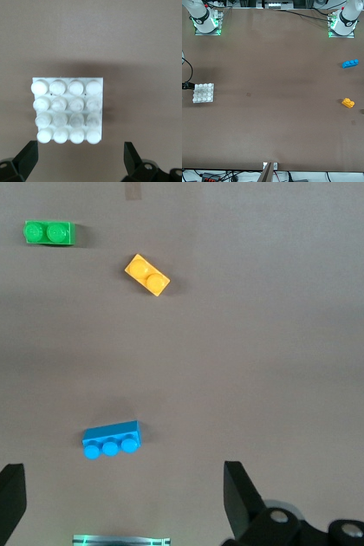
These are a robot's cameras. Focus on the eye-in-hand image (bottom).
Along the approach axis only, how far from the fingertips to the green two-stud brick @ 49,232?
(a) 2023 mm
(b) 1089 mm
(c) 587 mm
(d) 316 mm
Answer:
(d)
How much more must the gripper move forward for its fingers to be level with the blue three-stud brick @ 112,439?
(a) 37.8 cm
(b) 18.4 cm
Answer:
(a)
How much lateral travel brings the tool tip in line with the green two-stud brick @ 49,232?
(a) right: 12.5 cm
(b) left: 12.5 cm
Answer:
(b)
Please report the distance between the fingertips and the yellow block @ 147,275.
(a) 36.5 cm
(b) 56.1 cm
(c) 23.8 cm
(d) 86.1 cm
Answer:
(a)
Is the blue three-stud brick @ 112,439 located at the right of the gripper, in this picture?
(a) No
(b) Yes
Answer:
(a)
